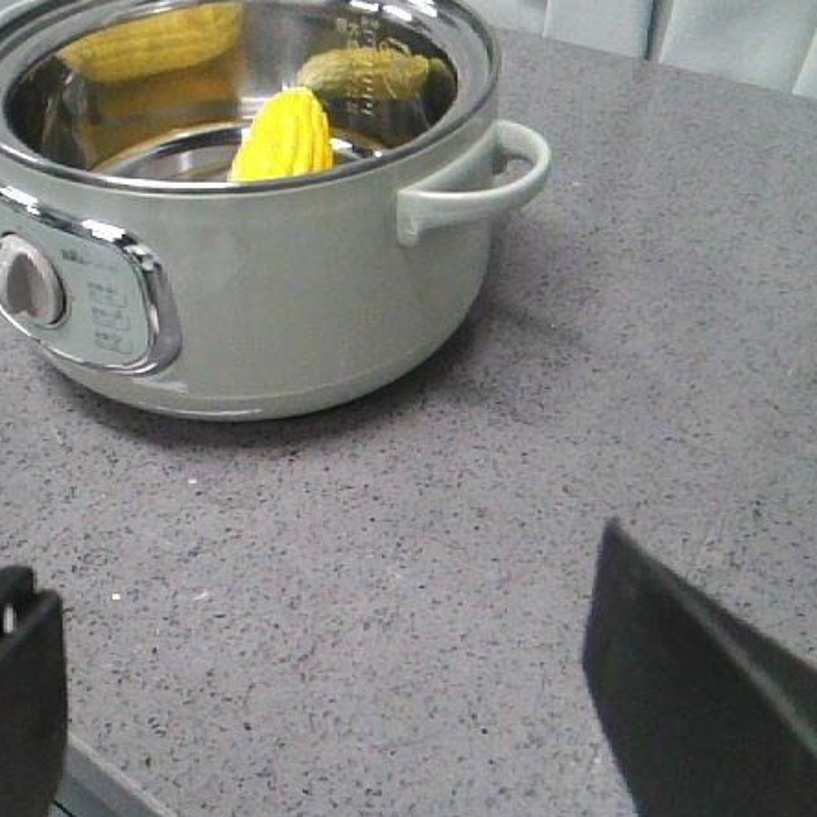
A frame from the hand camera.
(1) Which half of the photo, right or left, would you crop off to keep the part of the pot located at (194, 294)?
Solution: right
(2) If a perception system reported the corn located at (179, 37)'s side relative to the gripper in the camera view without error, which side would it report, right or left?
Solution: left
